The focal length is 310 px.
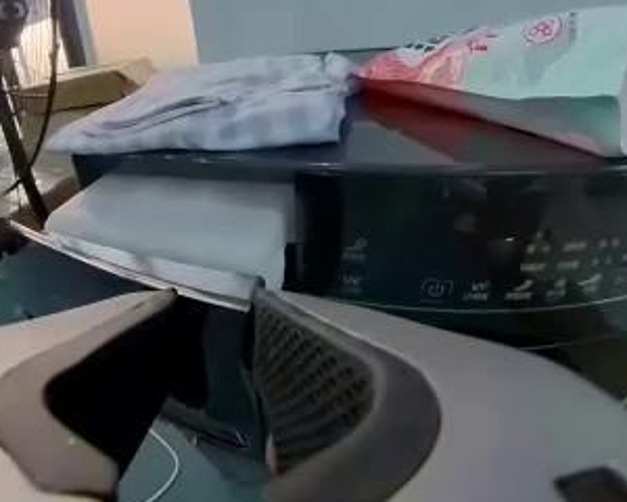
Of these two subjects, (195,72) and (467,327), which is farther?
(195,72)

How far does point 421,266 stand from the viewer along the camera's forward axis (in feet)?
0.67

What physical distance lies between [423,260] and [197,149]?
15.9 centimetres

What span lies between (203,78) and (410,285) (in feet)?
0.83

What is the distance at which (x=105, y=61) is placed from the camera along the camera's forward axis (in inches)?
47.04

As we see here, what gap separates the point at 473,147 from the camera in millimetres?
181

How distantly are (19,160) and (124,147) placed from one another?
0.66m

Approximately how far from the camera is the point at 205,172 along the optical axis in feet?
0.65

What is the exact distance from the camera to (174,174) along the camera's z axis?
20.6cm

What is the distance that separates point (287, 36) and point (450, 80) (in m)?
0.77

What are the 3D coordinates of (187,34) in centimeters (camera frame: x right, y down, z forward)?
(-51.8, -92.5, 107.2)

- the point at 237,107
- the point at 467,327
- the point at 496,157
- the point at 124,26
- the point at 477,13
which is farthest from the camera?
the point at 124,26

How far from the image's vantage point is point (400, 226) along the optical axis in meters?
0.19

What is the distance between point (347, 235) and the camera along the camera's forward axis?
199 millimetres

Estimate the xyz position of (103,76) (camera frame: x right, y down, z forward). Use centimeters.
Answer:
(-77.0, -62.0, 87.3)

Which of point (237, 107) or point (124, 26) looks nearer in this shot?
point (237, 107)

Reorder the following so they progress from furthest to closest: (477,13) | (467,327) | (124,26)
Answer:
(124,26) → (477,13) → (467,327)

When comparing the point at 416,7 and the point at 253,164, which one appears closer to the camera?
the point at 253,164

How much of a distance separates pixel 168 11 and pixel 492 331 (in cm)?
151.2

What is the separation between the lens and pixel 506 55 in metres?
0.17

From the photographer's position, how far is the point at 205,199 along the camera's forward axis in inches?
7.88

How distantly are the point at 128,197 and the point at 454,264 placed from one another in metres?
0.22

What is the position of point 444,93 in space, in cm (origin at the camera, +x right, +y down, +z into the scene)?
(9.8, -10.3, 20.8)
